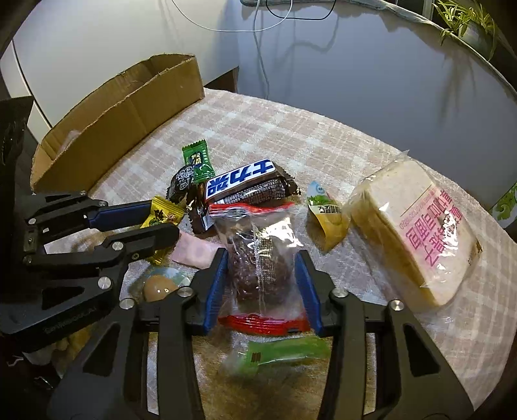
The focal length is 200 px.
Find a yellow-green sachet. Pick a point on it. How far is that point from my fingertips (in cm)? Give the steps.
Where the fingertips would meet: at (261, 258), depth ≈ 12.9 cm
Yellow-green sachet: at (326, 216), depth ≈ 12.0 cm
Forward = object depth - fingertip depth = 12.0 - 12.9 = -0.9 cm
Right of the fingertips ≈ 4.1 cm
Down from the fingertips ≈ -2.8 cm
Distance = sqrt(forward^2 + right^2 + down^2) = sqrt((-0.9)^2 + 4.1^2 + (-2.8)^2) = 5.0 cm
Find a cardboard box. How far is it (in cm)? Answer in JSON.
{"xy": [129, 110], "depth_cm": 16.3}
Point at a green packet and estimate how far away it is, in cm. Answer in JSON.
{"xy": [284, 352], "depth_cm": 8.2}
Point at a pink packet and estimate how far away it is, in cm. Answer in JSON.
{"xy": [194, 252], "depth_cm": 12.9}
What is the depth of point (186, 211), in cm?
14.8
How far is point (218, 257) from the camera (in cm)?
10.5
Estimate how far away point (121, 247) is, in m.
0.09
